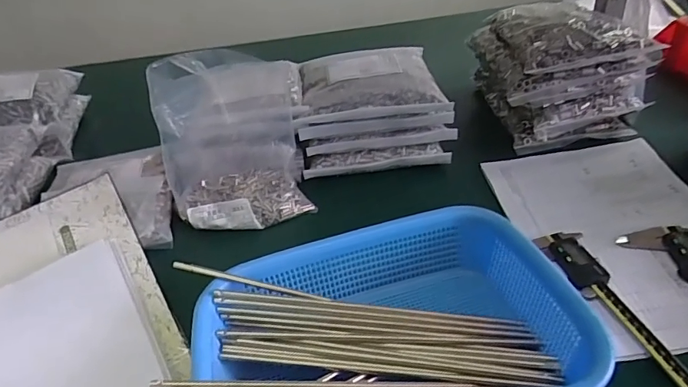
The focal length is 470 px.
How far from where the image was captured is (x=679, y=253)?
1.479 feet

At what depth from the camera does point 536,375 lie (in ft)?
1.21

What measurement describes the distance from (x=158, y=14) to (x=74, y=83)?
124.4 cm

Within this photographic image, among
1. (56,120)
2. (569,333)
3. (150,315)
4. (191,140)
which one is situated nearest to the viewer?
(569,333)

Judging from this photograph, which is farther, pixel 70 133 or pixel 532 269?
pixel 70 133

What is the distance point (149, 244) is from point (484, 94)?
20.42 inches

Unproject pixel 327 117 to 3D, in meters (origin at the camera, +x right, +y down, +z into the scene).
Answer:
(-0.020, -0.093, 0.575)

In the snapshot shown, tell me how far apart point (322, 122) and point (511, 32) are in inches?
10.94

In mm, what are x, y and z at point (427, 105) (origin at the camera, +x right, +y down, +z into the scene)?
(100, -106, 571)

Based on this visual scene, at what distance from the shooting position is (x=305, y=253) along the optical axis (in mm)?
459

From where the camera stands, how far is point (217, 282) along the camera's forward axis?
41.5 centimetres

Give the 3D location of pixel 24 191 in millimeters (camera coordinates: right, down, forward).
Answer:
(-425, -3, 630)

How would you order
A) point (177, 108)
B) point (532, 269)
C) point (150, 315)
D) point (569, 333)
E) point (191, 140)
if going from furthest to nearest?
point (191, 140) → point (177, 108) → point (150, 315) → point (532, 269) → point (569, 333)

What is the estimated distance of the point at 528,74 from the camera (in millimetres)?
562

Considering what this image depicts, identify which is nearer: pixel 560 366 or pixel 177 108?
pixel 560 366

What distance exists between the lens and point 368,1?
2.03 meters

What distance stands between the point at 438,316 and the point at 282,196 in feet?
0.80

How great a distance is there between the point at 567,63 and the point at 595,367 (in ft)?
1.18

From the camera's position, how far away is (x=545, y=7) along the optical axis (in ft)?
2.10

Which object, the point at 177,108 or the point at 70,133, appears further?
the point at 70,133

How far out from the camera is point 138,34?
182.6 cm

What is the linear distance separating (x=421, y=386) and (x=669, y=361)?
19.5 centimetres

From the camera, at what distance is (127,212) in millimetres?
551
